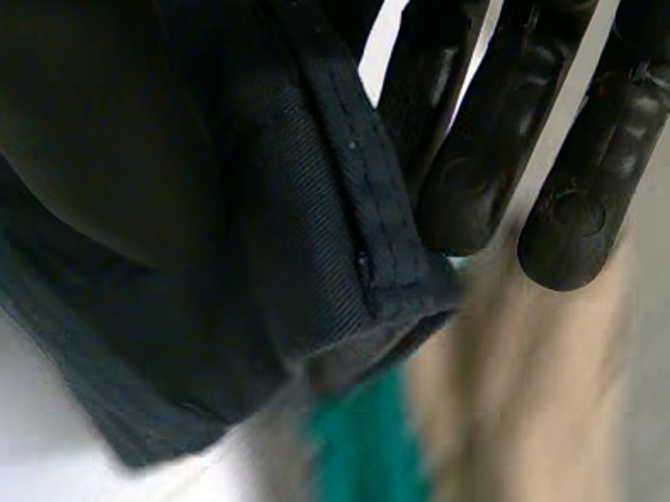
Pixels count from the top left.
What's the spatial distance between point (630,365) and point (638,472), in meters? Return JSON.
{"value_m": 0.128}
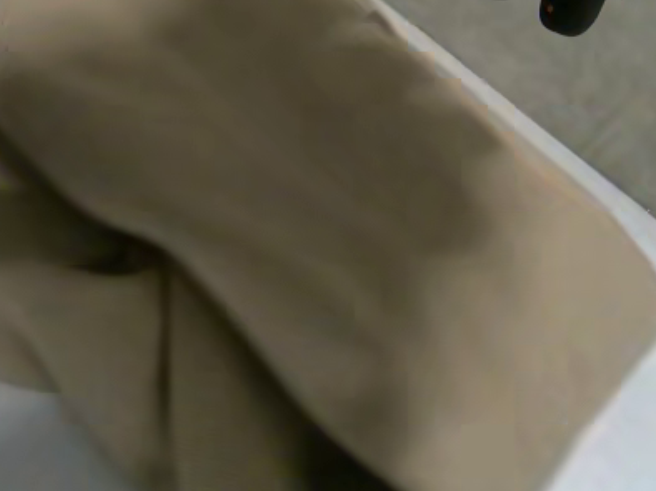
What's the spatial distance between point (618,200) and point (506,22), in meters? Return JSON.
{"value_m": 0.230}
